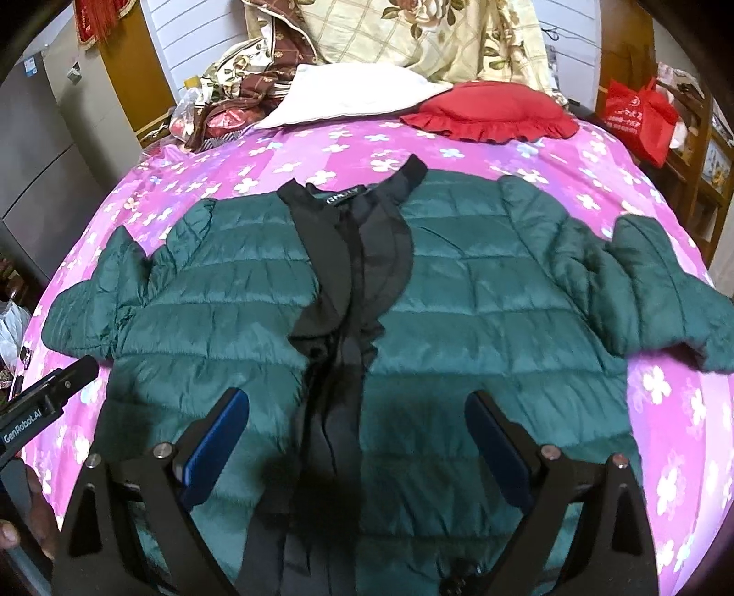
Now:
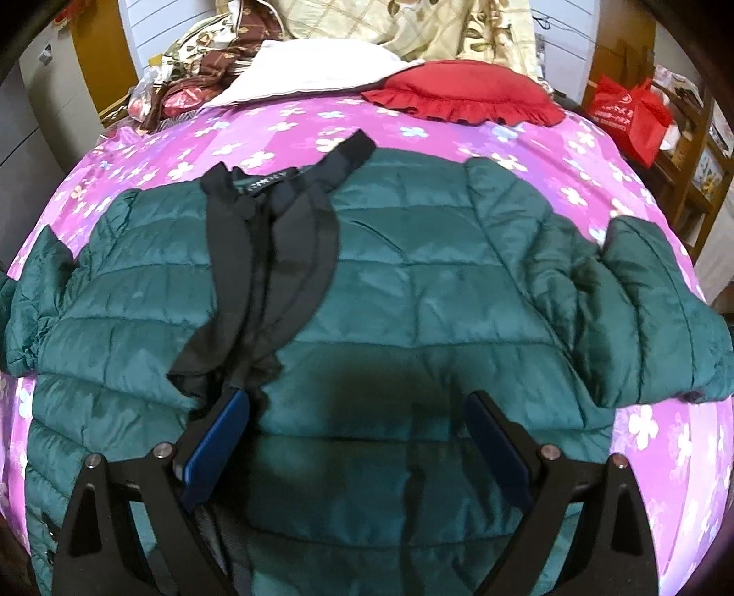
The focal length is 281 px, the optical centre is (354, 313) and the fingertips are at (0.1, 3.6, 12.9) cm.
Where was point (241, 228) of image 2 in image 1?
[333, 230]
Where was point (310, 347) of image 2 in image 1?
[402, 315]
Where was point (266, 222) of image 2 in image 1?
[354, 226]
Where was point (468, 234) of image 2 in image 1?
[505, 235]
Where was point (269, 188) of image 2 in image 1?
[347, 201]
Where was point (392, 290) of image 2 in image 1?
[455, 276]
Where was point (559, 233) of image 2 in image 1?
[574, 231]
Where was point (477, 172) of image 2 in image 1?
[508, 187]
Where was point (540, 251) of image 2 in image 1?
[559, 245]
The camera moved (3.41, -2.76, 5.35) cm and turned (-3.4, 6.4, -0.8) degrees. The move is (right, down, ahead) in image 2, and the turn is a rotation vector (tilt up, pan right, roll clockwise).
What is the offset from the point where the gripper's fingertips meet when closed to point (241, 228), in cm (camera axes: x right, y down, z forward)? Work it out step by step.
Same point in image 1: (333, 230)
Lens distortion: too large to triangulate
Depth by eye ≈ 18.0 cm
Right of the camera ≈ -7.9 cm
Down from the camera ≈ -6.0 cm
Offset = (right, down, depth) − fingertips = (-7.9, -6.0, 18.0) − (0.1, 3.6, 12.9) = (-8.0, -9.6, 5.1) cm
Would the fingertips close on that exact spot? no
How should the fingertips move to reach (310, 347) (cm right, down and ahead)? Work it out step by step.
Same point in image 1: (402, 315)
Lens distortion: small
Without the rotation = (402, 315) rotated by (3.4, -6.4, 0.8) degrees = (370, 299)
Shift in x = 370 − 310 = 60 px
Pixels from centre = 370 − 354 = 16 px
Depth = (focal length × move right − pixels from centre × move ahead) / shift = (281 × 3.41 − 16 × 5.35) / 60 = (958.21 − 85.6) / 60 = 872.61 / 60 = 14.5 cm
Right of the camera = (x − centre x) × depth / focal length = (310 − 354) × 14.5 / 281 = -2.3 cm
Down from the camera = (y − centre y) × depth / focal length = (347 − 313) × 14.5 / 281 = 1.8 cm
Offset = (right, down, depth) − fingertips = (-2.3, 1.8, 14.5) − (0.1, 3.6, 12.9) = (-2.4, -1.8, 1.6) cm
Would the fingertips close on that exact spot? no
